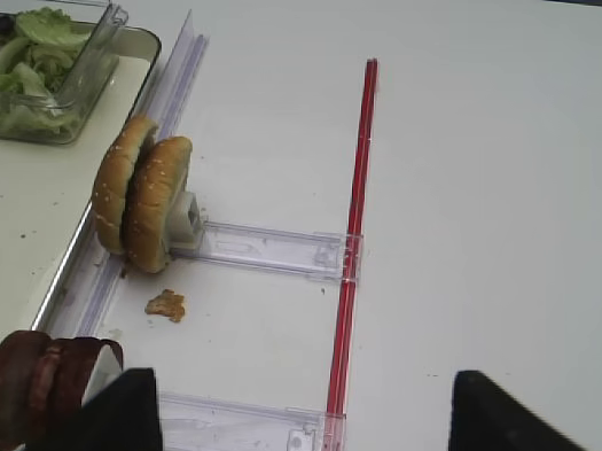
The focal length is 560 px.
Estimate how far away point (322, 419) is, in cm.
33.6
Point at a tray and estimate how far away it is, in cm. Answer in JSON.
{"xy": [25, 192], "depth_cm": 42.1}
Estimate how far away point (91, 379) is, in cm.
28.0
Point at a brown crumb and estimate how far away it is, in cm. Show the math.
Pixel: (166, 304)
Edges: (151, 299), (184, 309)
Size in the image = sqrt((184 - 151)^2 + (309 - 299)^2) = 34 px
Physical size ≈ 2.3 cm
Distance = focal length * physical size / size in the image = 560 * 2.3 / 34 = 37.9 cm
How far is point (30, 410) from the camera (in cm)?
27.7
